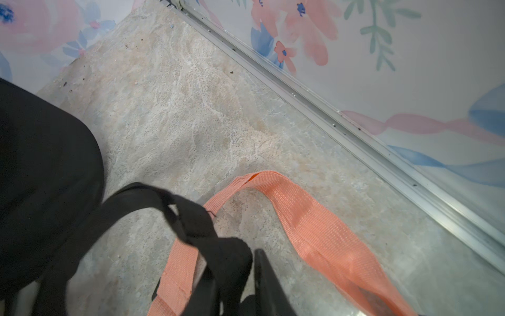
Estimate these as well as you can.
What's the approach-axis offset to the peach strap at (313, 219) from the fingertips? 6.8cm
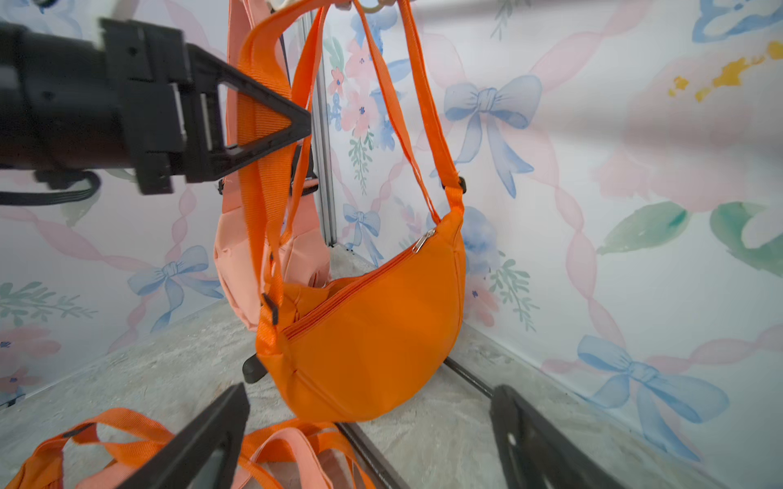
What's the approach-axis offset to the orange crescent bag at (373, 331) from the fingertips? 18.6cm
